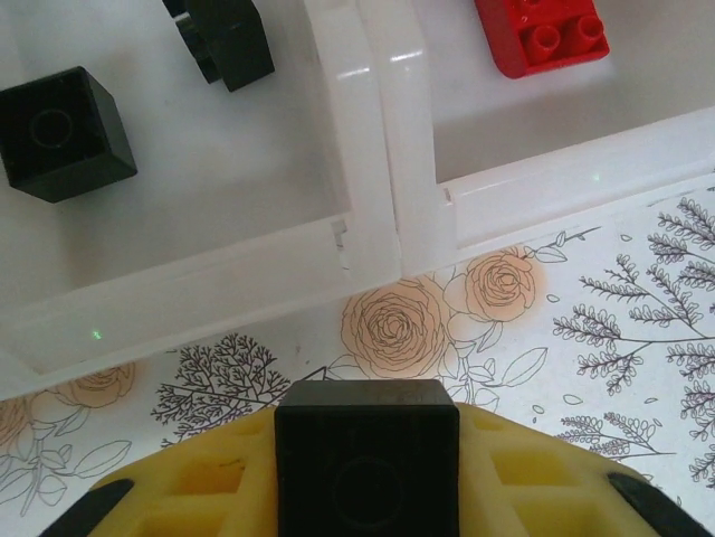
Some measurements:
> Depth estimate for the point at column 125, row 392, please. (Unit: inches)
6.0 in
> Depth estimate for the point at column 623, row 410, please. (Unit: inches)
6.2 in
> Depth estimate for the point at column 263, row 392, please. (Unit: inches)
6.0 in
> Depth estimate for the black cube at column 368, row 453, please. (Unit: inches)
2.9 in
> Depth estimate for the tray at column 202, row 289, please. (Unit: inches)
4.6 in
> Depth estimate for the point at column 651, row 111, please. (Unit: inches)
6.6 in
